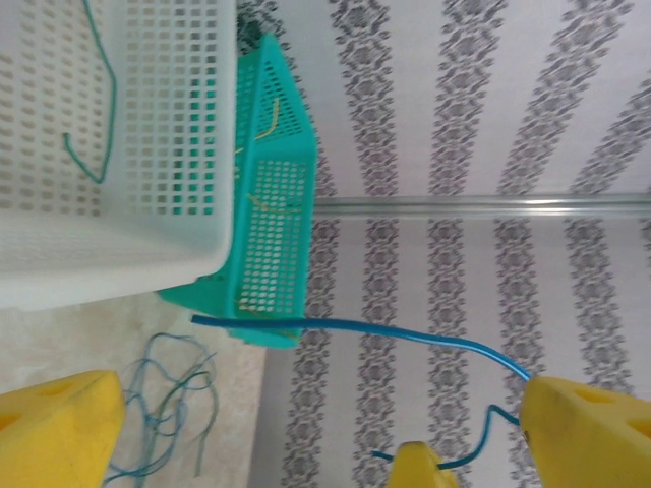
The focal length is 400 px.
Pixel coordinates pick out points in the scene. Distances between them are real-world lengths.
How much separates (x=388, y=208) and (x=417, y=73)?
0.363m

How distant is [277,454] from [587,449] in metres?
0.781

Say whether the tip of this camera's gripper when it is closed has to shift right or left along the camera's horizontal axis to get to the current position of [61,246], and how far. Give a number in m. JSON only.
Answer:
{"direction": "left", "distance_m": 0.158}

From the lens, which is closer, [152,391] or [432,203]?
[152,391]

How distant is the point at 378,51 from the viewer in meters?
0.531

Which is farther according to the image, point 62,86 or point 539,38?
point 539,38

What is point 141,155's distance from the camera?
35.2 cm

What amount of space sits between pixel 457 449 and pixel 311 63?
681 mm

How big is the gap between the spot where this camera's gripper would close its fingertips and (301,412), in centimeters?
74.2

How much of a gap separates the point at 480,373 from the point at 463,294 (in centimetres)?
15.4

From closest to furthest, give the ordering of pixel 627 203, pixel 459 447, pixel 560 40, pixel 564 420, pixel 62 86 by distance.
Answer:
1. pixel 564 420
2. pixel 62 86
3. pixel 560 40
4. pixel 459 447
5. pixel 627 203

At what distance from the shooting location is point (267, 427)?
779 millimetres

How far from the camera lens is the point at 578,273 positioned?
76.7 cm

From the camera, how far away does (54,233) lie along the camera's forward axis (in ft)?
0.908

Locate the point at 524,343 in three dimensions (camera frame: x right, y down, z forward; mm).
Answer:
(385, 179, 743)

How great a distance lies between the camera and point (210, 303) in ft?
1.262

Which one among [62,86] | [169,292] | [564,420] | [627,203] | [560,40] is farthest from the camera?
[627,203]

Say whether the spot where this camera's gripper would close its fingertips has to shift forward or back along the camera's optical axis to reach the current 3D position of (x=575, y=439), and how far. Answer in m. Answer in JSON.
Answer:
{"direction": "back", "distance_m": 0.018}

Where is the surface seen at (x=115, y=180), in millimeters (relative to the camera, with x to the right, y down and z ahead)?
(-178, -59, 348)

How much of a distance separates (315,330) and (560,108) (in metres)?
0.583

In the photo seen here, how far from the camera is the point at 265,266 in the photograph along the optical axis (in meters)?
0.620

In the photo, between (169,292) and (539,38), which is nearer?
(169,292)

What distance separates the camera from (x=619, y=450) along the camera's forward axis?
2.57 inches

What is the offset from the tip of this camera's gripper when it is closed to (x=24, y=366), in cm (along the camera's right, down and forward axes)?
(-20.9, 5.0, 18.7)

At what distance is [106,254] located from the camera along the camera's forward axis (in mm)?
251

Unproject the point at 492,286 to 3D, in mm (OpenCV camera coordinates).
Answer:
(347, 77, 794)

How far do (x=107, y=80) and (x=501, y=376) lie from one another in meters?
0.752
